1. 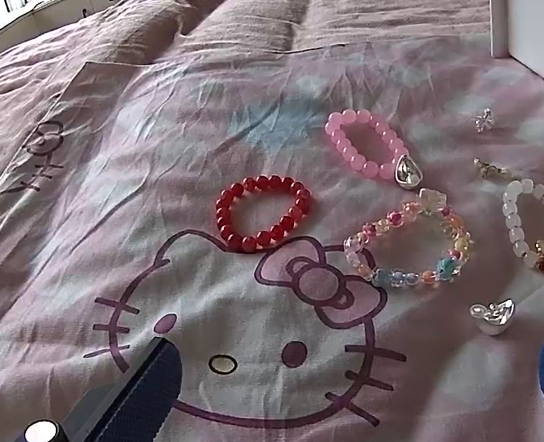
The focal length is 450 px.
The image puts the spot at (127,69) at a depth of 0.518 m.
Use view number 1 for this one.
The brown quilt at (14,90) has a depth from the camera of 0.769 m.
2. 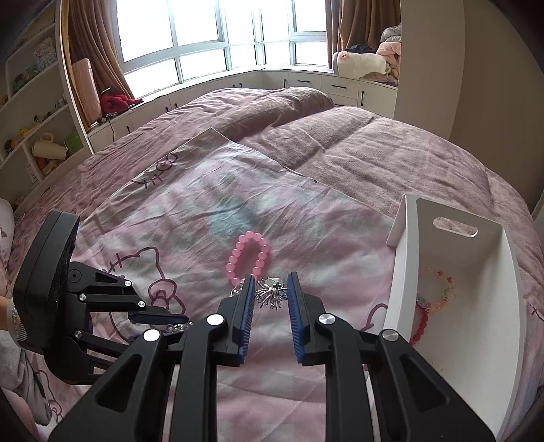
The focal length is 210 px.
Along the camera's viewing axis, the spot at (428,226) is 0.222 m out.
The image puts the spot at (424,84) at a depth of 0.715 m.
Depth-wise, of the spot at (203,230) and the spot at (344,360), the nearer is the spot at (344,360).
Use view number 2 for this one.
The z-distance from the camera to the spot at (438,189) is 0.354 m.
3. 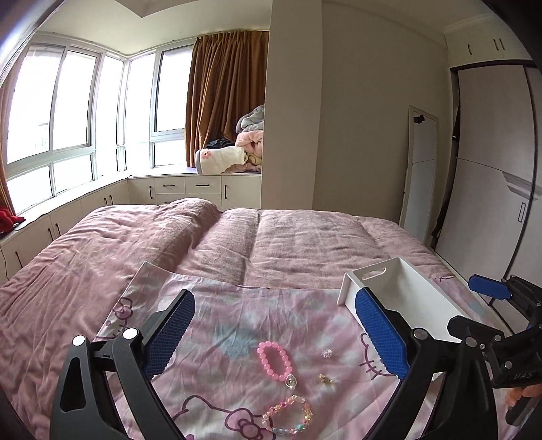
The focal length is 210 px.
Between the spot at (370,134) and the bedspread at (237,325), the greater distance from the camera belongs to the spot at (370,134).
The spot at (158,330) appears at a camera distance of 0.070 m.
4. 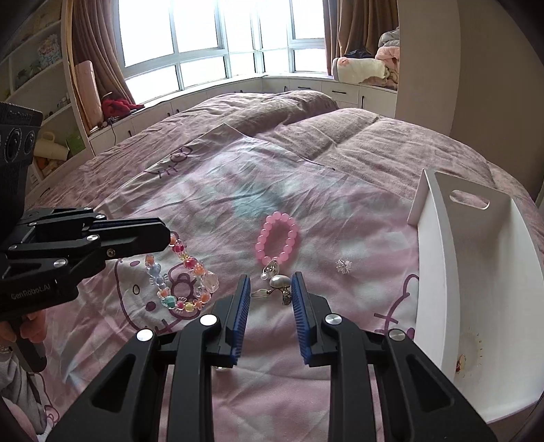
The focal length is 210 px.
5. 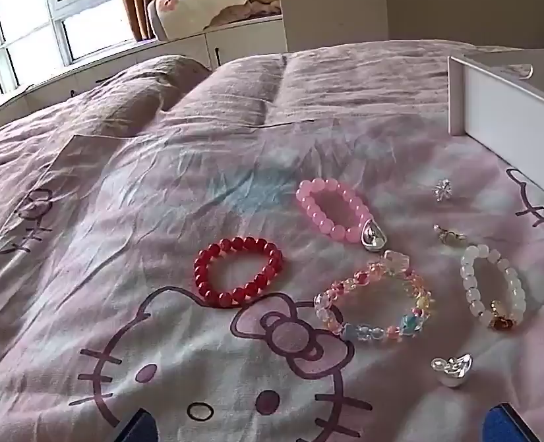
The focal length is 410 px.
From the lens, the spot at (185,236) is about 0.332 m away.
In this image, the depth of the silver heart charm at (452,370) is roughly 0.208 m.
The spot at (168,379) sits 0.211 m from the camera.
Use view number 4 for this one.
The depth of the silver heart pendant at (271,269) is 0.256 m.
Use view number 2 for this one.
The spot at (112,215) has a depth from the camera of 0.346 m.
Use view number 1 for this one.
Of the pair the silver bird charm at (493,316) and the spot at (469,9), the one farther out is the spot at (469,9).
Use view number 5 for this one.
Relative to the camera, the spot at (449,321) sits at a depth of 0.241 m.
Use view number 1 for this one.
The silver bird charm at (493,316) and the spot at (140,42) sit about 0.581 m from each other.
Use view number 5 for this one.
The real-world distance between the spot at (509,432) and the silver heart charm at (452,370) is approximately 0.138 m.
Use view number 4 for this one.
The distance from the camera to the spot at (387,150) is 0.469 m.
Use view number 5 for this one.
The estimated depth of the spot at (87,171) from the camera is 0.472 m.
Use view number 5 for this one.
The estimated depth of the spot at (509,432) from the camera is 0.081 m.
